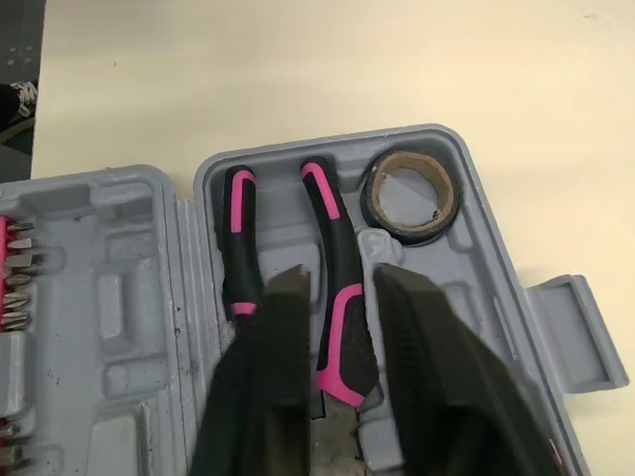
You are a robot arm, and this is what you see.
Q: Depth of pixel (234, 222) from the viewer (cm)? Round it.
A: 16 centimetres
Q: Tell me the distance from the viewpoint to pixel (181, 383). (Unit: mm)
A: 144 millimetres
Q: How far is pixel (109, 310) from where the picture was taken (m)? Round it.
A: 0.16 metres
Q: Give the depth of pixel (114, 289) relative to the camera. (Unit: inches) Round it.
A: 6 inches
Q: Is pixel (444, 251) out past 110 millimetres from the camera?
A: yes
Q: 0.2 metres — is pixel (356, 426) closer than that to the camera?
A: yes
